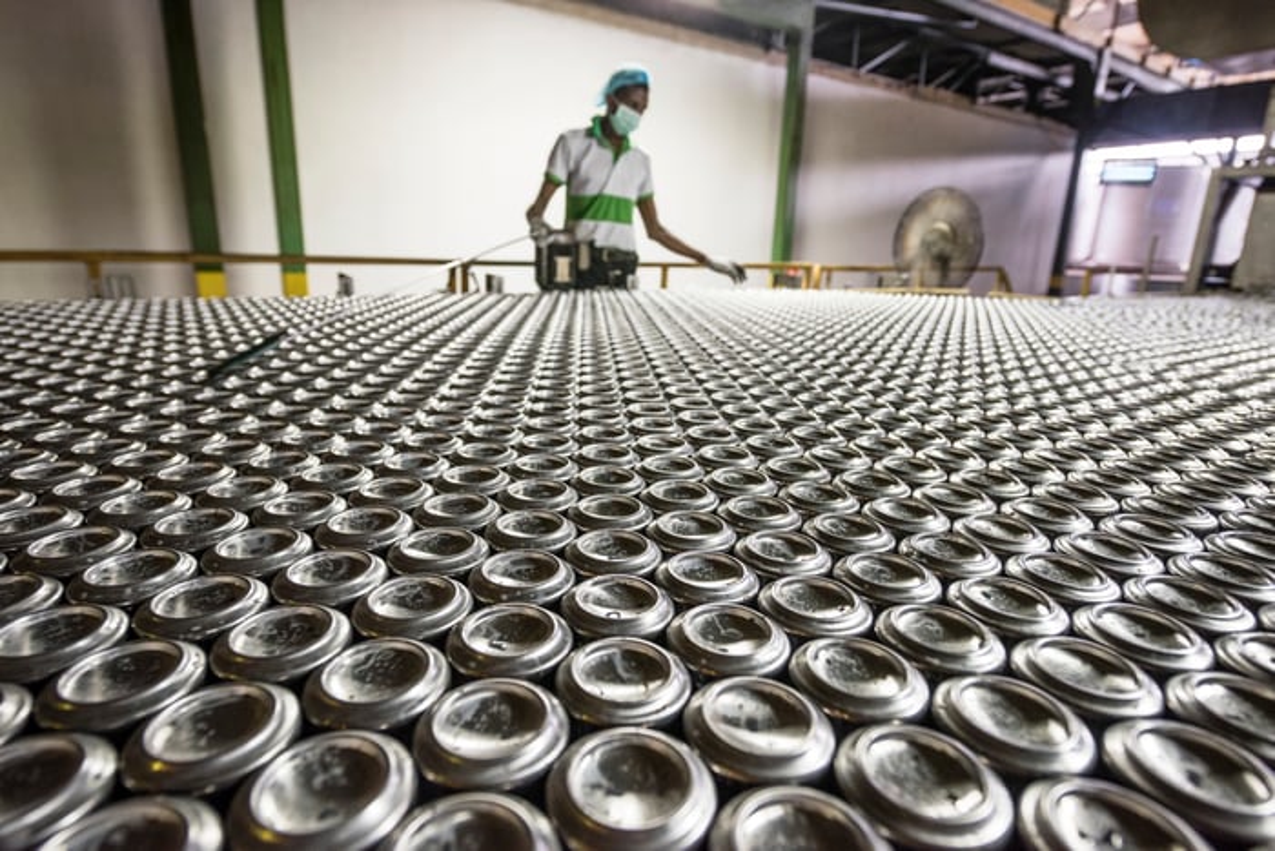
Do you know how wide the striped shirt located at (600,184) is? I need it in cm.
41.1 centimeters

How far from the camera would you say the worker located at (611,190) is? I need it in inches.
150.5 inches

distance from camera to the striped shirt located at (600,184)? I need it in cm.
380.5 centimeters

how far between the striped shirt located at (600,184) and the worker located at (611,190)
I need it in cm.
5.6 centimeters

